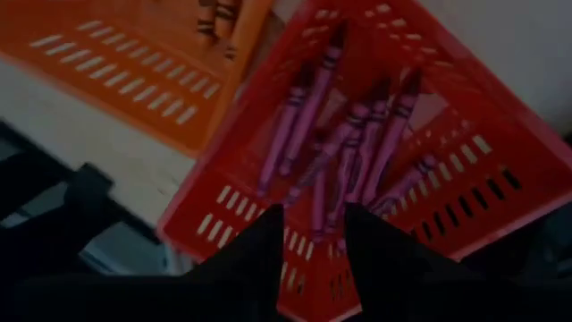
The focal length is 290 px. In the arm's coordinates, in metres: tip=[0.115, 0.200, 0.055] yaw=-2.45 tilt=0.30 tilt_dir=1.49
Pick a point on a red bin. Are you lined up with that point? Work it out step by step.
Red bin: pixel (500, 170)
Where the gripper would land: (332, 132)
Offset right in the image ≈ 0.078 m
Offset up in the image ≈ 0.002 m
Image right, in the arm's axes = (cos(yaw), sin(yaw)) = (cos(-2.45), sin(-2.45)) = (-0.770, -0.638)
Image up, in the arm's axes = (-sin(yaw), cos(yaw)) = (0.638, -0.770)
Move = offset right × image right + offset up × image up = 0.078 × (-0.770, -0.638) + 0.002 × (0.638, -0.770) = (-0.059, -0.051) m
Target = tip + move = (0.115, 0.200) + (-0.059, -0.051) = (0.056, 0.149) m
Distance to move = √((-0.059)² + (-0.051)²) = 0.078 m
Lined up (within 0.02 m)? 0.078 ≥ 0.02, so no
